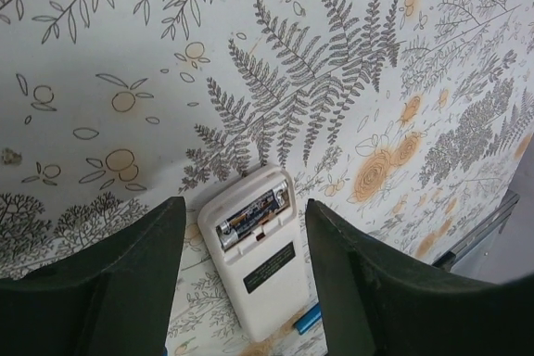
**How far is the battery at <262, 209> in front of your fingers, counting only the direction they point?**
20 millimeters

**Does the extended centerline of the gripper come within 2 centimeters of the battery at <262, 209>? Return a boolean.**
false

